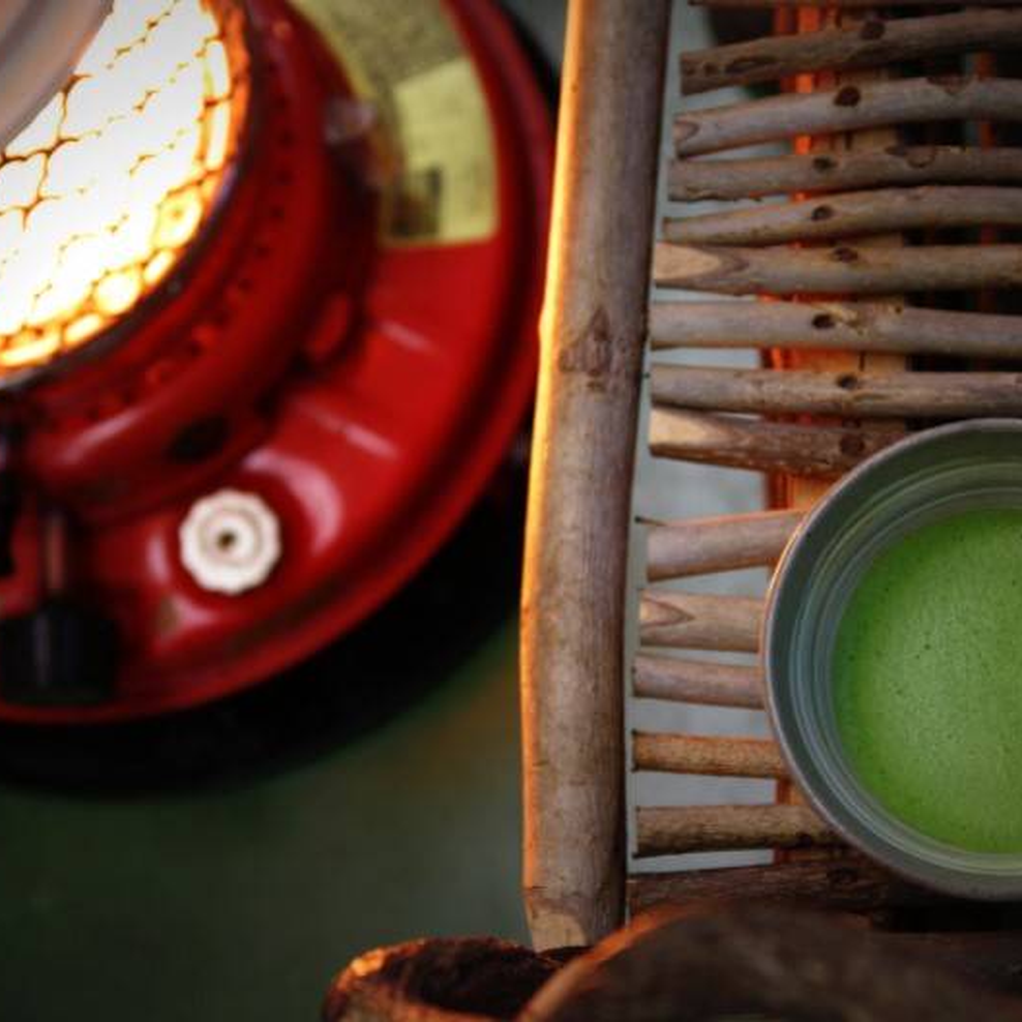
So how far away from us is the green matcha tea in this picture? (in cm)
56.8
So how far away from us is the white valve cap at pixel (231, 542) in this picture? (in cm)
77.5
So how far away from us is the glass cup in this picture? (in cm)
57.1
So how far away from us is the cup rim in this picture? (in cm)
53.9
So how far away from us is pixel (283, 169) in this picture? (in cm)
73.3
